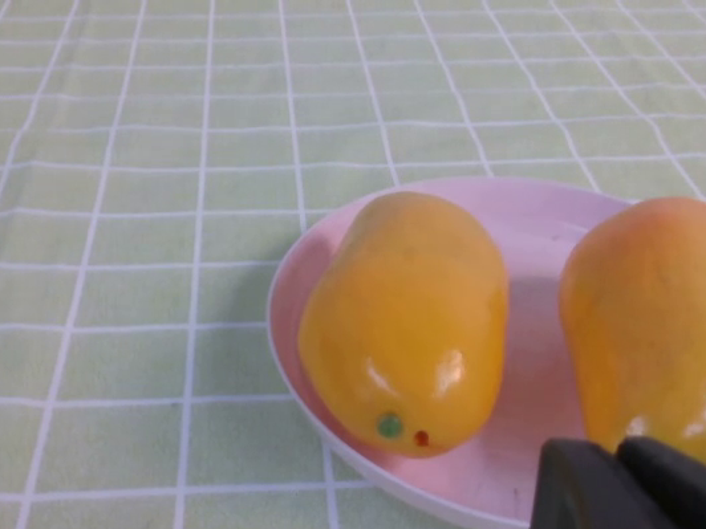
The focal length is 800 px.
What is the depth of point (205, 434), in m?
0.275
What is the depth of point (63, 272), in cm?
34.1
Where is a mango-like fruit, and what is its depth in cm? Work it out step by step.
Location: (404, 322)
Edge pixels: (305, 304), (505, 342)
Apparent span = sqrt((505 - 305)^2 + (342 - 304)^2) = 204 px
True span: about 6.4 cm
Depth = focal length * true span / apparent span = 800 * 6.4 / 204 = 25.1 cm
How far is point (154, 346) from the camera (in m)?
0.307
